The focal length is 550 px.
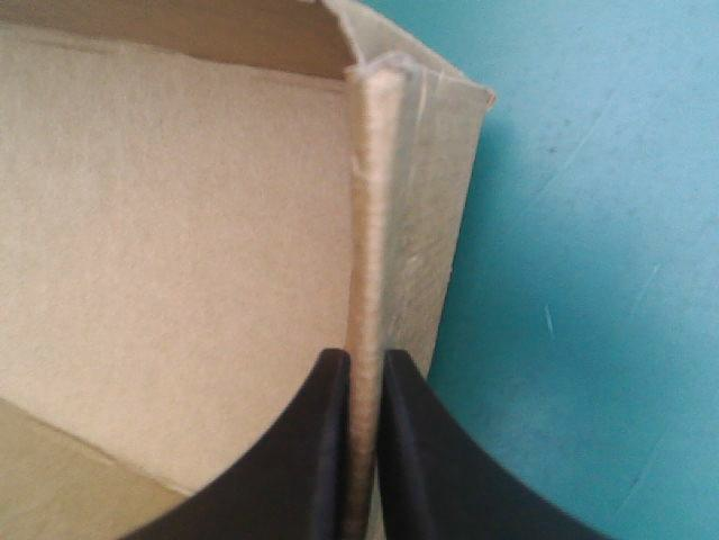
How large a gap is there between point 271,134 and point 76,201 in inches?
4.07

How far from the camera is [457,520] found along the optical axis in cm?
6.2

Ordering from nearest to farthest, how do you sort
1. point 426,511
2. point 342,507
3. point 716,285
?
point 426,511, point 342,507, point 716,285

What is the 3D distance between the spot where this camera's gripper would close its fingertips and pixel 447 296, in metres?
0.084

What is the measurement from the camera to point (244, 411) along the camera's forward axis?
0.697ft

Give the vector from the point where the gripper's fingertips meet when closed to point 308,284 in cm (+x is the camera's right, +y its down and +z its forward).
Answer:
(-1.9, -1.8, 7.5)

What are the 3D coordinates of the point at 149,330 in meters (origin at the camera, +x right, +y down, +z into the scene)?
(-0.085, 0.035, 0.228)

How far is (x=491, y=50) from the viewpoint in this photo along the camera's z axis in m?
0.194

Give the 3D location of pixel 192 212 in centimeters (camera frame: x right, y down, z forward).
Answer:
(-6.4, -1.2, 21.6)

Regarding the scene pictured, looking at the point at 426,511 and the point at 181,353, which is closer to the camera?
the point at 426,511

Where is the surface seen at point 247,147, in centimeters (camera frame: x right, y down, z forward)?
(-4.0, -3.5, 20.1)

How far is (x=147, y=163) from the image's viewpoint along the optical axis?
22.1cm

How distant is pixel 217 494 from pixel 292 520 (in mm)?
12

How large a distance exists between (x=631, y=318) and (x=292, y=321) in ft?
0.372

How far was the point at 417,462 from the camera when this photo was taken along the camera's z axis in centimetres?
7.7

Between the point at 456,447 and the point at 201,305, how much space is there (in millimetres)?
156

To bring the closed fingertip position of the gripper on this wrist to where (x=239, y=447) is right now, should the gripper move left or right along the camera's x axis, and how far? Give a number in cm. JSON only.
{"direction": "left", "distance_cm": 4.7}

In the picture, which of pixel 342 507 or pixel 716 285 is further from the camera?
pixel 716 285

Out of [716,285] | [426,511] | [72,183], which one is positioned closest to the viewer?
[426,511]

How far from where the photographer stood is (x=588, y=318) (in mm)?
183

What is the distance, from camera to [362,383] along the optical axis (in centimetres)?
10.0

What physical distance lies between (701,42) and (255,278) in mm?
166

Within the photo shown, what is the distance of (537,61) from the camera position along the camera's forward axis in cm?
18.9

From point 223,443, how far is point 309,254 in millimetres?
84

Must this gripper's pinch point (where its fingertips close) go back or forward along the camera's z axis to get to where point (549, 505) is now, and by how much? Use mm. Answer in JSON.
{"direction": "back", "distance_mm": 55}

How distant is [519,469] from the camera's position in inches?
7.51

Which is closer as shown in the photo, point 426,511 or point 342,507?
point 426,511
